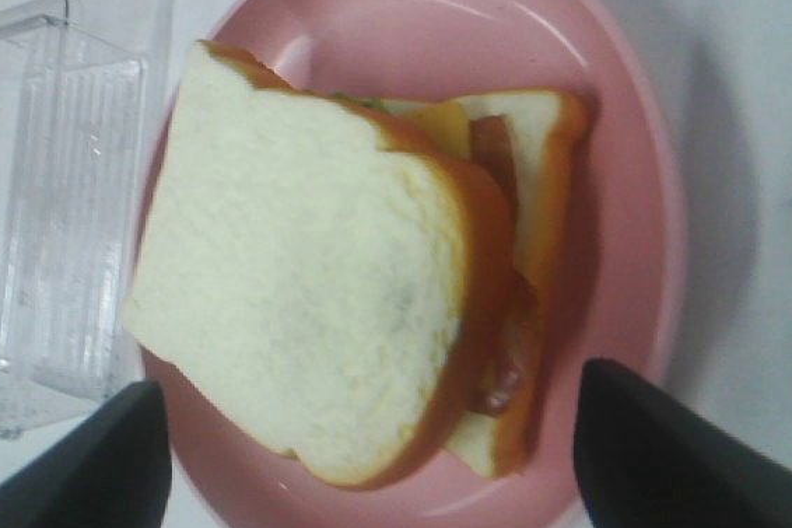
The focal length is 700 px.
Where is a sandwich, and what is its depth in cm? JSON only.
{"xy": [316, 306], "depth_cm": 19.1}
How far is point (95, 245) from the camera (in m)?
0.35
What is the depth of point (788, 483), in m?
0.08
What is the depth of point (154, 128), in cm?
33.2
